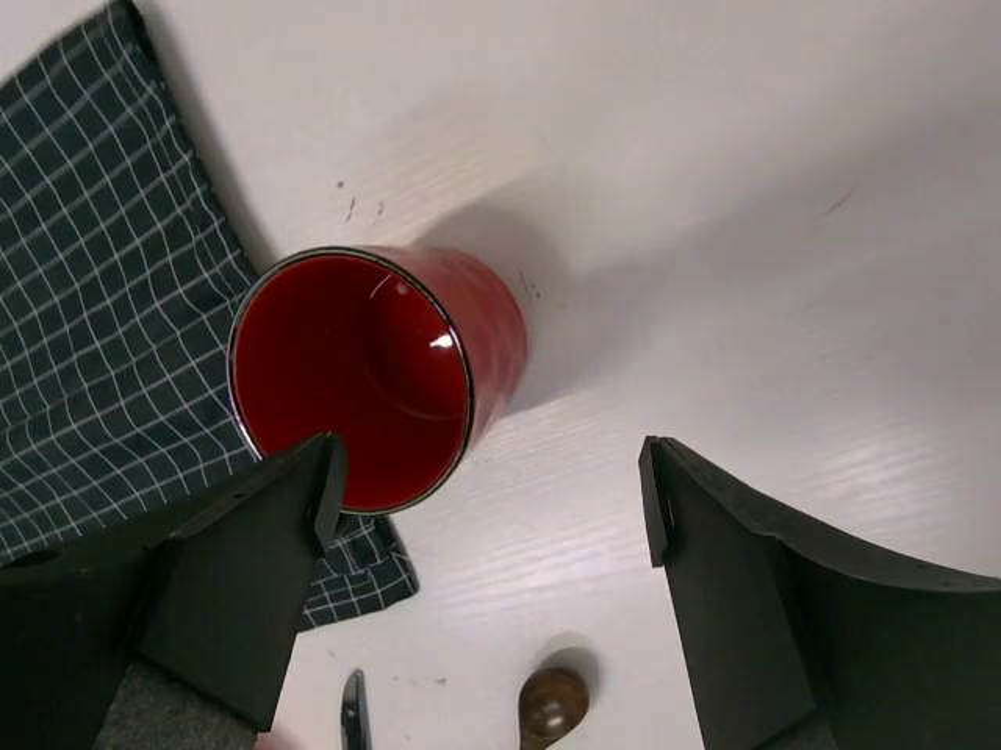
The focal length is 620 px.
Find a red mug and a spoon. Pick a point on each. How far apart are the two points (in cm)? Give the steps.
Red mug: at (383, 347), depth: about 27.3 cm
Spoon: at (554, 702), depth: about 28.2 cm
Offset in the image plane: about 18.1 cm
Depth offset = 28.2 - 27.3 = 0.9 cm
Total distance = sqrt(offset in the image plane^2 + depth offset^2) = sqrt(18.1^2 + 0.9^2) = 18.1 cm
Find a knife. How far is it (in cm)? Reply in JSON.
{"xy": [349, 717], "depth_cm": 34.3}
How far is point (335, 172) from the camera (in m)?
0.268
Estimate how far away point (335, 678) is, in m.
0.340
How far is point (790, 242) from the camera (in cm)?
22.8
